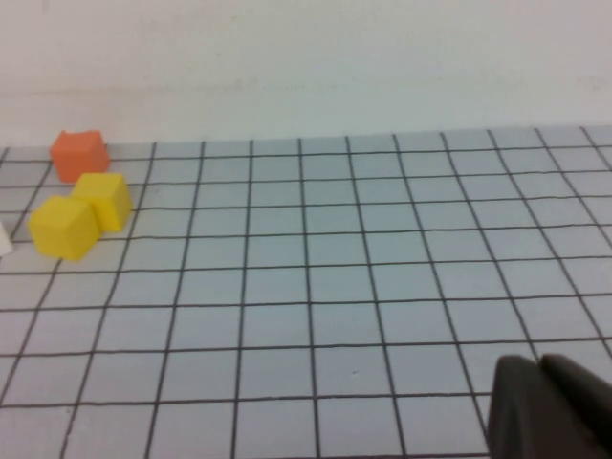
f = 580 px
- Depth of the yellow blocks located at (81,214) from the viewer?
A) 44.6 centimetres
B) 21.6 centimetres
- A) 44.6 centimetres
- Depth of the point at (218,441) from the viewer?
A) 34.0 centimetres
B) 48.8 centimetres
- A) 34.0 centimetres
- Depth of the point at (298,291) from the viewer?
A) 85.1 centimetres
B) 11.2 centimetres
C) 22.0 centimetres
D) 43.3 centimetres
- D) 43.3 centimetres
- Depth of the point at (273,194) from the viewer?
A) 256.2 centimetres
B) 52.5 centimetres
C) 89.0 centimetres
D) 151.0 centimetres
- B) 52.5 centimetres
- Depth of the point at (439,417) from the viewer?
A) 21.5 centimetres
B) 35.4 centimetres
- B) 35.4 centimetres
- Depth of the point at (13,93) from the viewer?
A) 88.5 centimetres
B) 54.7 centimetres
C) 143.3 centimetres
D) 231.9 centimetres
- B) 54.7 centimetres
